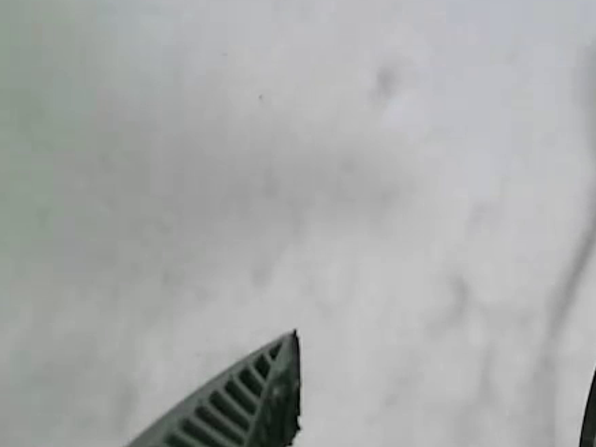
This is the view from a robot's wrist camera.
<question>5 in: is the spot at pixel 38,303 farther than that from the camera?
1) Yes 2) No</question>
<answer>1)</answer>
<question>What depth would a depth sensor at the camera report for the spot at pixel 475,108?
1) 3.1 in 2) 4.8 in 3) 11.8 in 4) 7.5 in</question>
<answer>4)</answer>
<question>I want to know how far the spot at pixel 53,180 is from the camera.
1) 10.3 in 2) 6.9 in</question>
<answer>2)</answer>
<question>Estimate depth: the spot at pixel 383,312.
1) 7.0 in 2) 3.7 in</question>
<answer>1)</answer>
<question>Work out how far the spot at pixel 38,303 is from the spot at pixel 383,312.
1) 7.8 in 2) 3.7 in</question>
<answer>2)</answer>
<question>What's the range from the camera to the spot at pixel 233,314?
1) 11.5 in 2) 6.8 in 3) 19.4 in</question>
<answer>2)</answer>
<question>Compute the depth of the spot at pixel 92,397 in camera coordinates.
1) 6.5 in 2) 3.4 in</question>
<answer>1)</answer>
<question>At what distance from the camera does the spot at pixel 347,209 appear?
1) 7.2 in 2) 12.3 in</question>
<answer>1)</answer>
